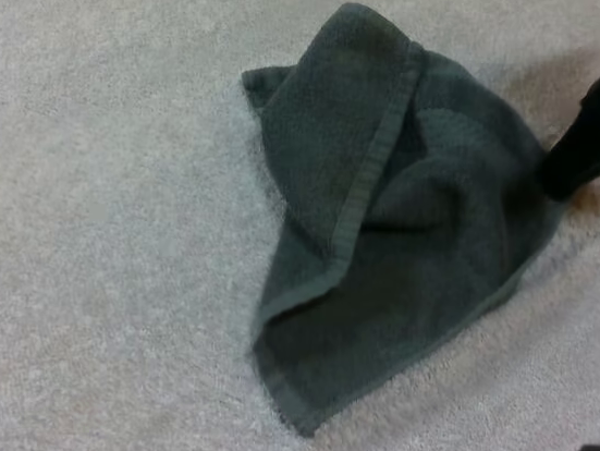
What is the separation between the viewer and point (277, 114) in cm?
43.5

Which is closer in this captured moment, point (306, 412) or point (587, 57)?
point (306, 412)

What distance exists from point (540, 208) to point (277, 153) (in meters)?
0.174

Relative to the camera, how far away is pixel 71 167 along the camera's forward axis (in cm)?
43.2

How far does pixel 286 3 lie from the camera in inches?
20.36

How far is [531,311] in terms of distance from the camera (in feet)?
1.300

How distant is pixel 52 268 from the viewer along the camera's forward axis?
0.398 m

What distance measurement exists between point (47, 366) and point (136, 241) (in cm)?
8.7

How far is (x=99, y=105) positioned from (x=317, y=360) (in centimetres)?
22.9

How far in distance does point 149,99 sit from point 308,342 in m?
0.205

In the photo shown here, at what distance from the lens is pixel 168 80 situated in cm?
47.3

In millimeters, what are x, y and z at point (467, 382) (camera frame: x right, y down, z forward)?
(95, 90, 372)

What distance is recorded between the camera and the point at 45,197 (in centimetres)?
42.0

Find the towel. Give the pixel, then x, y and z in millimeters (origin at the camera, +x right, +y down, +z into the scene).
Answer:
(391,216), at (57, -6, 408)

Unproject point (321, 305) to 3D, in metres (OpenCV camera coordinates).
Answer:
(0.013, 0.047, 0.387)

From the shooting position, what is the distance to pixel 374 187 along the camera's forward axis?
1.325 feet
